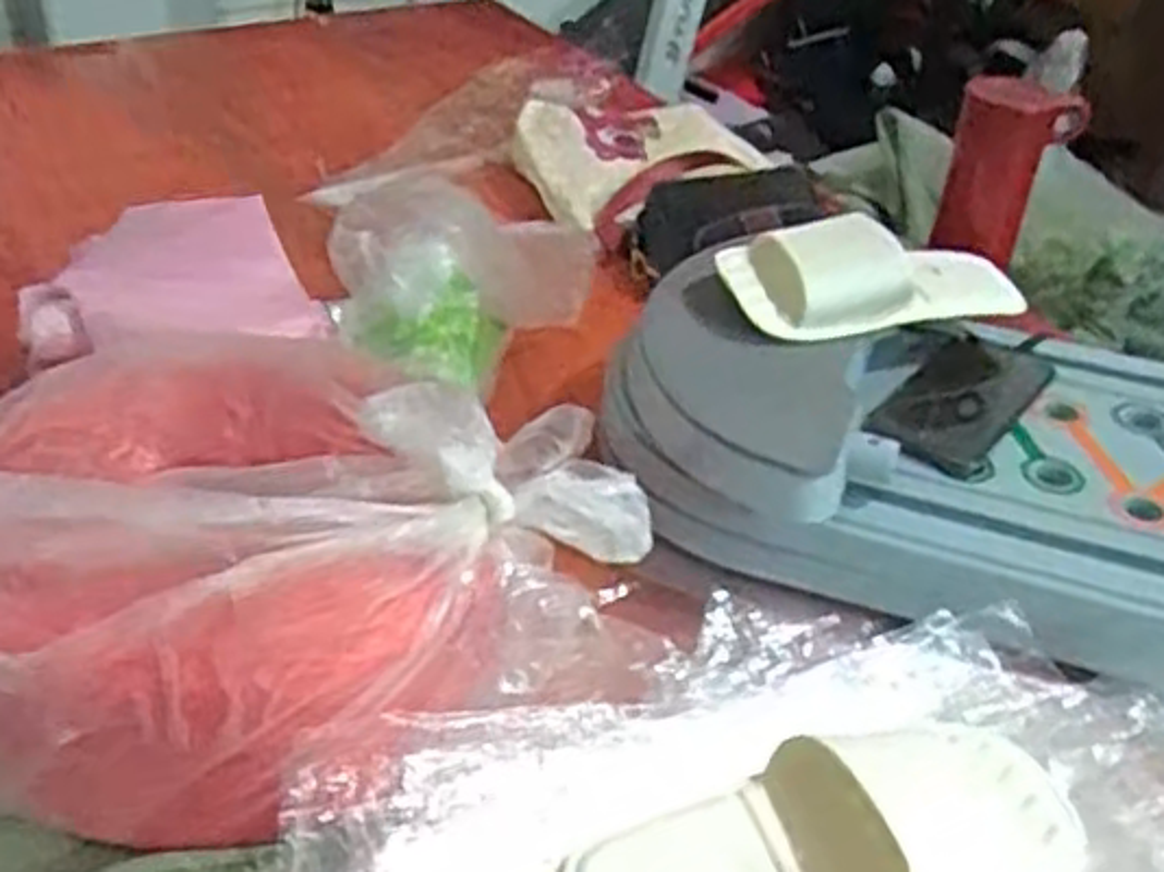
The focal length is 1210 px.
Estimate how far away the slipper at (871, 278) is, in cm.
83.5
